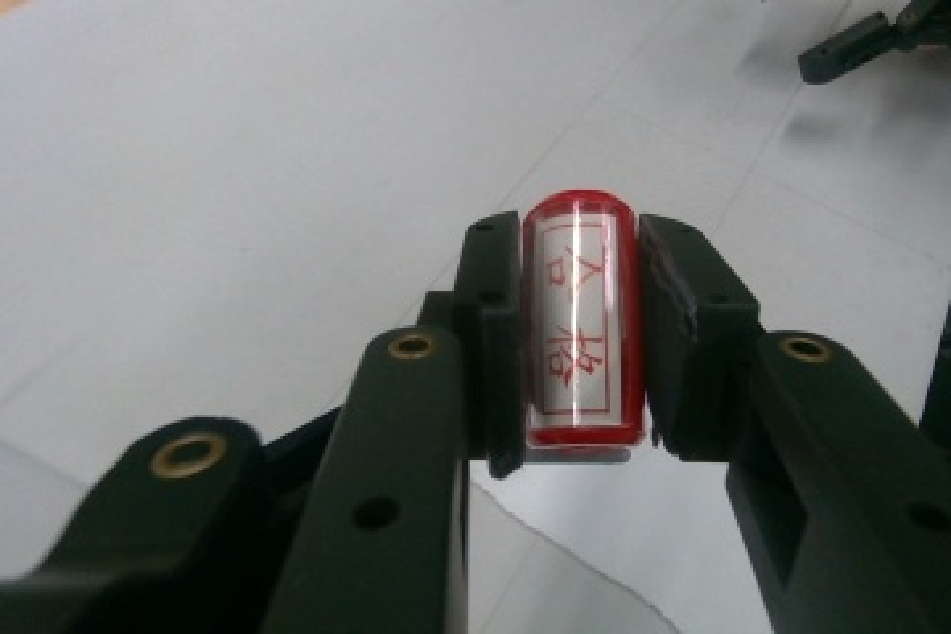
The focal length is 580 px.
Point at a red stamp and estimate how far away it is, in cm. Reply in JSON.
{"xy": [585, 323], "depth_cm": 10.2}
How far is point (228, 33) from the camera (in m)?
0.320
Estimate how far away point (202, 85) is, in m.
0.298
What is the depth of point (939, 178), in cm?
30.5
